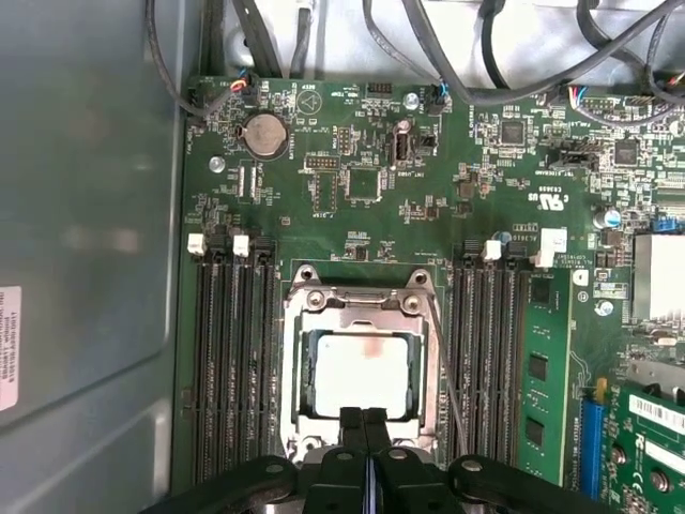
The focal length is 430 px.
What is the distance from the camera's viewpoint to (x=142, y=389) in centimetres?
17.7

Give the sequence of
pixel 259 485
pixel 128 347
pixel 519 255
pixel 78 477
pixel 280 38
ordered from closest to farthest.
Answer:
1. pixel 259 485
2. pixel 78 477
3. pixel 128 347
4. pixel 519 255
5. pixel 280 38

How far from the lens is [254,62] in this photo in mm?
223

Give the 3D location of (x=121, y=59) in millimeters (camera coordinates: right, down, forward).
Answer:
(-78, -72, 150)

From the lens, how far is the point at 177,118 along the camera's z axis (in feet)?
0.662

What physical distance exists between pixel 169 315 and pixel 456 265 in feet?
0.459

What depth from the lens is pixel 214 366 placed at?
20.5cm

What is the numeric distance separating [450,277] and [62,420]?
165 millimetres

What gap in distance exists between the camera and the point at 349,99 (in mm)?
211

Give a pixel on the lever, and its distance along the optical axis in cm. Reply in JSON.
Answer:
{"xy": [445, 371], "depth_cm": 20.7}

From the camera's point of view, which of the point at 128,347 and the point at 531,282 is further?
the point at 531,282

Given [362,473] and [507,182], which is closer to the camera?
[362,473]

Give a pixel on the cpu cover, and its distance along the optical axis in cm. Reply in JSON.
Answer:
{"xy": [359, 306], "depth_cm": 20.3}

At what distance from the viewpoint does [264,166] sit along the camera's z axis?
0.209 m

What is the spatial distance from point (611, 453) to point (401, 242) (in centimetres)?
13.6

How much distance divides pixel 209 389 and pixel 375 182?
130 millimetres

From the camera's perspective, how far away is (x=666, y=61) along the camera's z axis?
0.225 metres

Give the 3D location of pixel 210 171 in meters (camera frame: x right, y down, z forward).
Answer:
(-0.064, -0.044, 0.209)

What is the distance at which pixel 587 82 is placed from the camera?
224mm
